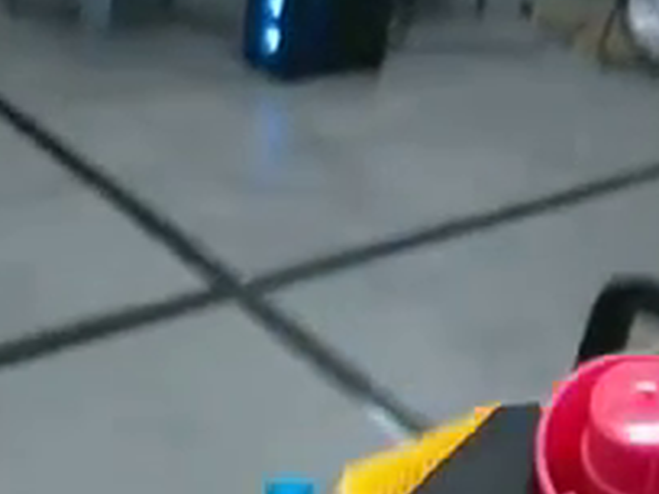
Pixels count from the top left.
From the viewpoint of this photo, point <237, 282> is 243.8 centimetres away.
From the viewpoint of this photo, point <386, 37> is 382.7 centimetres away.
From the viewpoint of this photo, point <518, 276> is 259.6 centimetres away.
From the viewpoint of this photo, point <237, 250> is 257.6 centimetres away.
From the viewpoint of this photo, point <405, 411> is 205.3 centimetres away.
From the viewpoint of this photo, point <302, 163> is 306.4 centimetres away.
